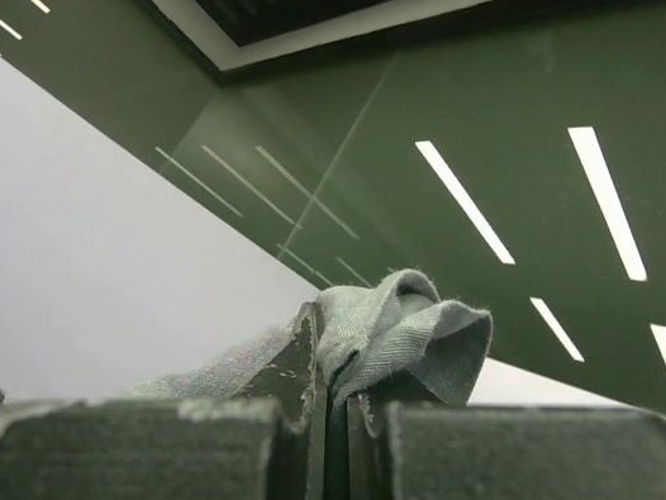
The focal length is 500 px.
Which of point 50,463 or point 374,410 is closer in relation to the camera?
point 50,463

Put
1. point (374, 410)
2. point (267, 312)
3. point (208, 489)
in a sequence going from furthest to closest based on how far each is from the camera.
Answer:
point (267, 312)
point (374, 410)
point (208, 489)

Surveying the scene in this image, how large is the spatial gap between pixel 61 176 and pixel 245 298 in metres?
0.320

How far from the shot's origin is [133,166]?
72.6 cm

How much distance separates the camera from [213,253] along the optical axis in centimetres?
79.2

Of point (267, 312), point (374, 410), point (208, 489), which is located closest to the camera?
point (208, 489)

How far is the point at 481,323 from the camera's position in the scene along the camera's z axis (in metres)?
0.121

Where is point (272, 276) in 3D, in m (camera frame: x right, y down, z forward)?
(-0.106, 0.047, 0.882)

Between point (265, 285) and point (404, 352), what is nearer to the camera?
point (404, 352)

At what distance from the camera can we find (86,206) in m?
0.647

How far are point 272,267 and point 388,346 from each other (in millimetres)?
806

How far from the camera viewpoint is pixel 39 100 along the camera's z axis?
642 mm

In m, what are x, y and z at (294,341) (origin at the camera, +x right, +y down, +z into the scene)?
(-0.009, 0.021, 0.114)

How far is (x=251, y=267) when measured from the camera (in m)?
0.846

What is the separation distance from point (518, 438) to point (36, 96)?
0.755m

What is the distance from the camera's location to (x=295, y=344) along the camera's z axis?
11.0cm

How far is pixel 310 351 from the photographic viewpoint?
0.105 m

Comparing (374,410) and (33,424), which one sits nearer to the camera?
(33,424)

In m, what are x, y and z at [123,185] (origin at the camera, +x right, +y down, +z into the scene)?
(-0.295, -0.091, 0.701)

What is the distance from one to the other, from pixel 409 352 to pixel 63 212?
2.092 feet

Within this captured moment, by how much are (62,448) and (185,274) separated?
73.2 cm

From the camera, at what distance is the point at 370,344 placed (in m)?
0.096
